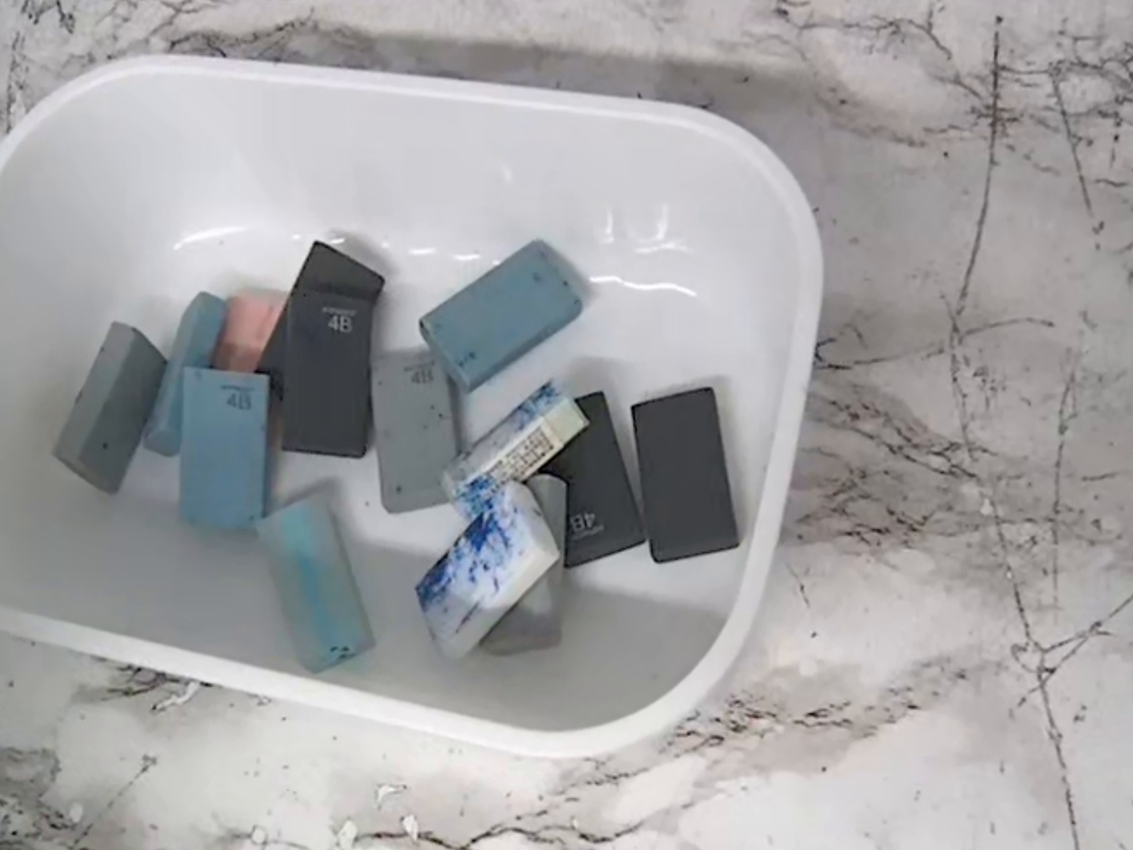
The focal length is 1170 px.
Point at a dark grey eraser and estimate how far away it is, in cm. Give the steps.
Location: (98, 439)
Edge pixels: (83, 475), (145, 337)
Size in the image = √((145 - 83)² + (475 - 337)²) = 151 px
Actual size ≈ 4.5 cm
Depth = focal length · actual size / size in the image = 1170 · 4.5 / 151 = 34.9 cm
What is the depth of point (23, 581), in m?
0.335
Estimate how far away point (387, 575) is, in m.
0.355
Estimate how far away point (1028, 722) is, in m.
0.314
